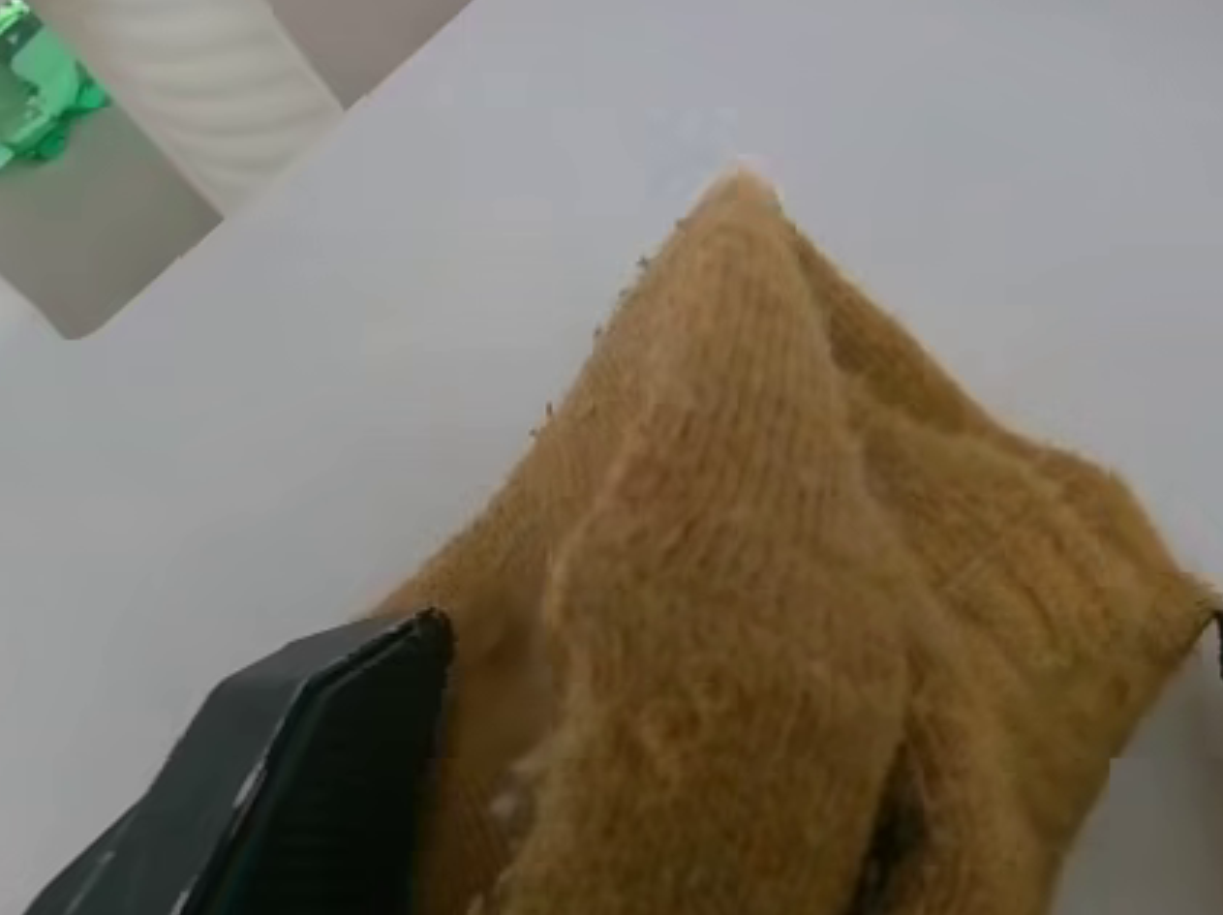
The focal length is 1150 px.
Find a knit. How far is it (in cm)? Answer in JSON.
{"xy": [817, 643], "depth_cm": 7.1}
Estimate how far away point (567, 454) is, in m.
0.10
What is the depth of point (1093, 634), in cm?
9.5
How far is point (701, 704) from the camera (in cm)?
6.8
